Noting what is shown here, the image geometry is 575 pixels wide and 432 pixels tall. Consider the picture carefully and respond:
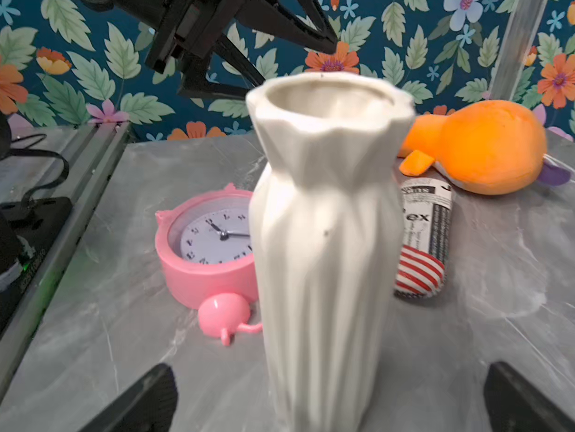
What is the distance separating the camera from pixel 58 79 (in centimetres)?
50.5

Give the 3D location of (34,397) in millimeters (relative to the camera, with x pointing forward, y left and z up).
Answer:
(216, 155, -104)

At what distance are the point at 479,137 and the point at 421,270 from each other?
0.171 metres

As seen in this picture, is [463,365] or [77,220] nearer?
[463,365]

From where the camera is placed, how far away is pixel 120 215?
1.184 ft

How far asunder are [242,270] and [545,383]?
0.224 meters

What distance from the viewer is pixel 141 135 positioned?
1.863ft

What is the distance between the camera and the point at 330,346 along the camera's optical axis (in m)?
0.128

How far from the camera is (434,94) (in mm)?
612

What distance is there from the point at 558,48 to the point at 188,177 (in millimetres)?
645

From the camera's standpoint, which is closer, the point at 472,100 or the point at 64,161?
the point at 64,161

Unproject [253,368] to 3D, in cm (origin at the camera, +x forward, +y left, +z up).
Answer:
(22.1, 2.1, -9.6)

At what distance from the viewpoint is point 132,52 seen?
1.623ft

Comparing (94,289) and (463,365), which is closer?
(463,365)

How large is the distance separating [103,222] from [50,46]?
30.4cm

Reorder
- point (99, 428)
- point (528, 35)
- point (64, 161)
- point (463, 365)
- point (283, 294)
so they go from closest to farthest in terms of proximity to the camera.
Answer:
1. point (99, 428)
2. point (283, 294)
3. point (463, 365)
4. point (64, 161)
5. point (528, 35)

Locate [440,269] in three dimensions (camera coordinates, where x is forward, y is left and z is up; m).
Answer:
(0.240, -0.123, -0.039)

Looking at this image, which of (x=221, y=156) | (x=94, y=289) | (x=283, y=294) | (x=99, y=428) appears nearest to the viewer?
(x=99, y=428)

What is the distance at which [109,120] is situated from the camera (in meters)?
0.547

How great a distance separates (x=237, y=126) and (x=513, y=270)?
0.472 m

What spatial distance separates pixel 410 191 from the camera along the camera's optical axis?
1.072ft

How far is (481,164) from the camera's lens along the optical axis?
31.2 centimetres

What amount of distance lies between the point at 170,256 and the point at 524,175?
345 millimetres
